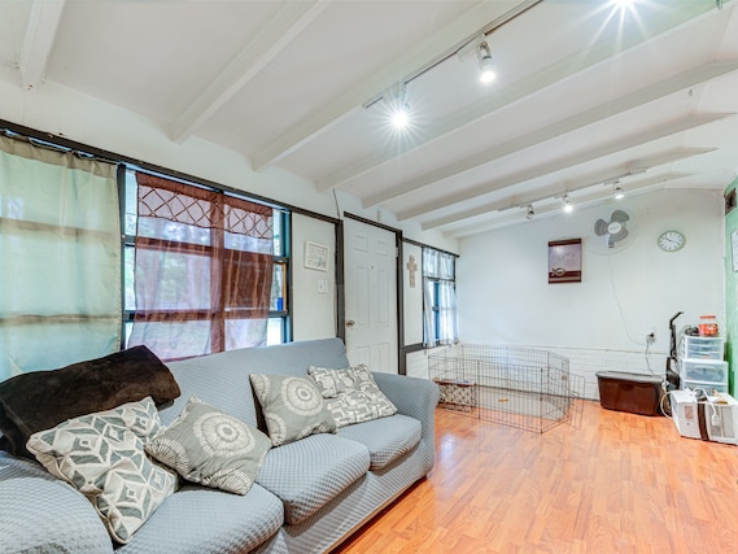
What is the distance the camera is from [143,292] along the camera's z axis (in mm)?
1971

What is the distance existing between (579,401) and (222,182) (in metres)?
4.79

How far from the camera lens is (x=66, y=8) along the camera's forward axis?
4.35 feet

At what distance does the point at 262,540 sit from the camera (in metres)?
1.31

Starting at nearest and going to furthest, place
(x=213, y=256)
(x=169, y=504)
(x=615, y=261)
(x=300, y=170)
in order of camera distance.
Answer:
(x=169, y=504), (x=213, y=256), (x=300, y=170), (x=615, y=261)

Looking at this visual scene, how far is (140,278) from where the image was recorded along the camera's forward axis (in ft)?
6.45

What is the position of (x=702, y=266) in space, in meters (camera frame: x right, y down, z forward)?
(3.84, -0.12, 4.18)

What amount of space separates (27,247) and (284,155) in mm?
1491

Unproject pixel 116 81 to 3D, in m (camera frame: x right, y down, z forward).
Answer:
(-1.27, -0.98, 1.73)

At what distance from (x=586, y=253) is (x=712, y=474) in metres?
2.90

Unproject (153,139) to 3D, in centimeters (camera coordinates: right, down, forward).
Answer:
(-128, -82, 206)

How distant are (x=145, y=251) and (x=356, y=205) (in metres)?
2.11

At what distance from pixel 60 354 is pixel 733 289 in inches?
215

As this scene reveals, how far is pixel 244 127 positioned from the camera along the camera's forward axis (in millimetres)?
2250

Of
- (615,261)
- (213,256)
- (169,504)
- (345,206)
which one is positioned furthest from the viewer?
(615,261)

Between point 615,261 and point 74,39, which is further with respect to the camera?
point 615,261

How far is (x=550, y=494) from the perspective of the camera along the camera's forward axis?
2.25 metres

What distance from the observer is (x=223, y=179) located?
2424 millimetres

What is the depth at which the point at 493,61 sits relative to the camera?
1839 millimetres

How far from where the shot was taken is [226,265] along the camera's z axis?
2.41 metres

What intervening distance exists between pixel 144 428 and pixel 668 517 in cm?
279

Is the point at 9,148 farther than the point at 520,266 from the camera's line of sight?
No

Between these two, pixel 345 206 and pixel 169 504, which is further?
pixel 345 206
